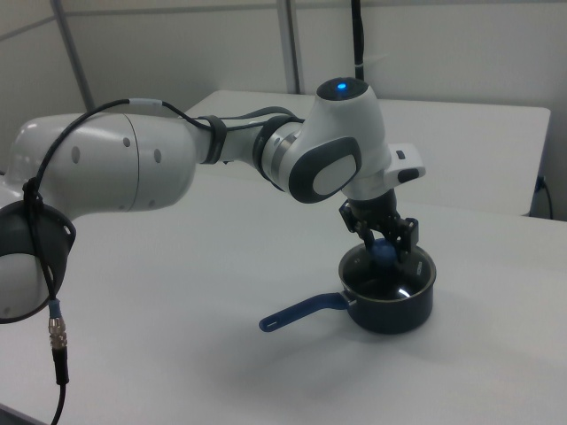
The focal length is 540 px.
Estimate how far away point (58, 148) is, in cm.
52.5
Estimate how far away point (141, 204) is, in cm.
58.7
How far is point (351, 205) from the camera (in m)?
0.855
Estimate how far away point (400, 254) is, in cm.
91.4
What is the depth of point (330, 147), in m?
0.705
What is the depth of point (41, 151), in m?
0.519
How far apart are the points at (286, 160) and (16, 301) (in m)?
0.364
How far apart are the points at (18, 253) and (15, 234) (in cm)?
1.8
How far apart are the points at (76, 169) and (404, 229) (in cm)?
51.2
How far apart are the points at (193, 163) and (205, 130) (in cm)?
11.4
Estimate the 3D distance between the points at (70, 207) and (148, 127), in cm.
11.6
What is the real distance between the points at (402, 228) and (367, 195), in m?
0.105
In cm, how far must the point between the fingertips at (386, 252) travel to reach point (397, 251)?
4.8
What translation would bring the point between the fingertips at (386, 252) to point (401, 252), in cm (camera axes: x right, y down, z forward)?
1.7, -0.3, -4.5
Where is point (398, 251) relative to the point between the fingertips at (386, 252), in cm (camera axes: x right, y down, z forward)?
1.0, -0.5, -4.8
